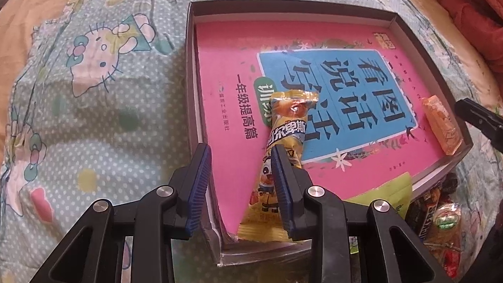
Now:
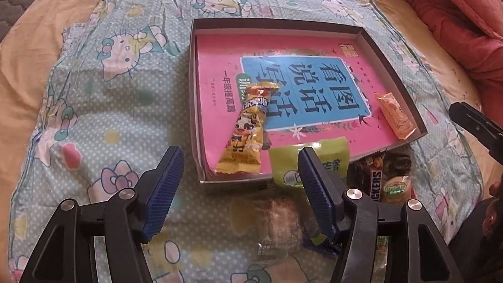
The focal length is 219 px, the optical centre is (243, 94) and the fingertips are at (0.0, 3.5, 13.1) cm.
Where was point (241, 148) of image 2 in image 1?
[275, 206]
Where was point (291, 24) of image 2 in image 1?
[315, 7]
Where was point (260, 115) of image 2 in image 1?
[298, 148]
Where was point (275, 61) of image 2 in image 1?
[303, 57]
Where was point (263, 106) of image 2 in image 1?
[301, 134]
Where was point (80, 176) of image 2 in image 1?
[57, 233]
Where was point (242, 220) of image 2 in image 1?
out of view
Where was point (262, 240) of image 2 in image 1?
out of view
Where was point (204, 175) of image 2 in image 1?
[220, 241]
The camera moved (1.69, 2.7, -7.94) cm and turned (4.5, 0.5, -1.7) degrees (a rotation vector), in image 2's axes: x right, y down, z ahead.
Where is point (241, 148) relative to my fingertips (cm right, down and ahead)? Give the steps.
Same point in image 1: (275, 206)
Lens distortion: too large to triangulate
Estimated depth ≈ 18.8 cm
Right of the camera = (x - centre x) · depth / focal length = (241 - 243) · 18.8 / 219 = -0.2 cm
Down from the camera = (y - centre y) · depth / focal length = (148 - 94) · 18.8 / 219 = 4.6 cm
From the fingertips = (right, down, depth) - fingertips = (-0.2, 4.6, 18.8) - (0.0, 3.5, 13.1) = (-0.2, 1.1, 5.7) cm
Between the fingers? no
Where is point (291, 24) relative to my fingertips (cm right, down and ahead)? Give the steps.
Same point in image 1: (315, 7)
Lens distortion: too large to triangulate
Estimated depth ≈ 32.7 cm
Right of the camera ≈ 7.5 cm
Down from the camera ≈ -10.9 cm
From the fingertips = (right, down, depth) - fingertips = (7.5, -10.9, 32.7) - (0.0, 3.5, 13.1) = (7.5, -14.4, 19.6) cm
Between the fingers? no
